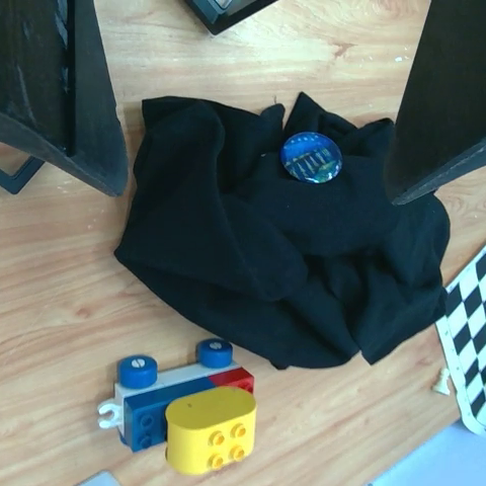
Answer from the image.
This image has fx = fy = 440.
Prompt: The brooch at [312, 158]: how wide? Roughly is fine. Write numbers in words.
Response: four centimetres

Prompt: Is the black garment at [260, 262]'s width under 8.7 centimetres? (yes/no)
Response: no

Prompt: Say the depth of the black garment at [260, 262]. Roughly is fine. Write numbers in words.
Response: twenty-eight centimetres

